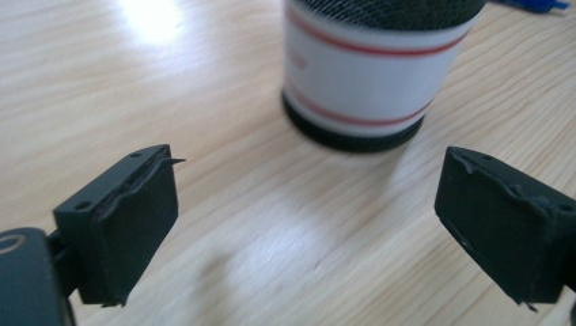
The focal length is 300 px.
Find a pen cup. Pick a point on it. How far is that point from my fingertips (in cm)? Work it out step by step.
Where the fingertips would meet: pixel (314, 180), depth ~ 11.2 cm
Pen cup: pixel (371, 49), depth ~ 10.6 cm
Forward = object depth - fingertip depth = 10.6 - 11.2 = -0.6 cm
Right of the fingertips ~ 2.0 cm
Down from the fingertips ~ -4.7 cm
Total distance = sqrt(forward**2 + right**2 + down**2) = sqrt((-0.6)**2 + 2.0**2 + (-4.7)**2) = 5.1 cm
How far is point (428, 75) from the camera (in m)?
0.118
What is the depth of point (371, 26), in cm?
9.9
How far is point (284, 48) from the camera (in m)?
0.138
